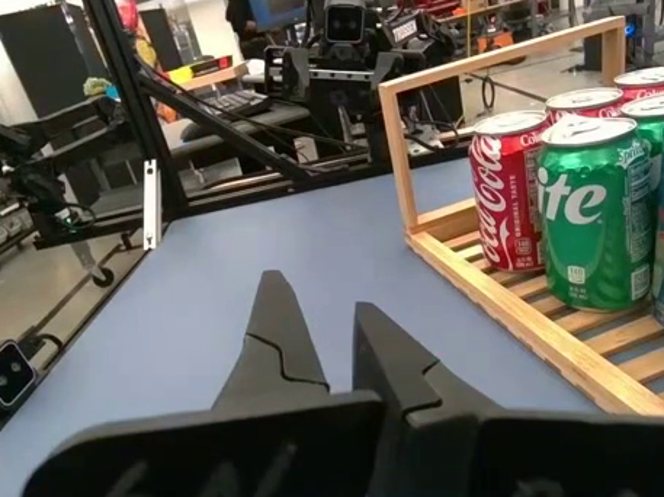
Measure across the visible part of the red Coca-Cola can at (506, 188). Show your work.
Physical span ≈ 13.3 cm
Opposite edges: (503, 269), (510, 112)
Apparent span = sqrt((510 - 503)^2 + (269 - 112)^2) = 157 px
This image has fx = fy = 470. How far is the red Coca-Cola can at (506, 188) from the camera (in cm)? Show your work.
Depth = focal length * physical span / apparent span = 470 * 13.3 / 157 = 39.8 cm
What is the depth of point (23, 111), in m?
4.229
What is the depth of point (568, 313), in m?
0.346
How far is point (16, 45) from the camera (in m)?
4.141
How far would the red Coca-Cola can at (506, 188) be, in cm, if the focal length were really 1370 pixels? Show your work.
Depth = focal length * physical span / apparent span = 1370 * 13.3 / 157 = 116.1 cm
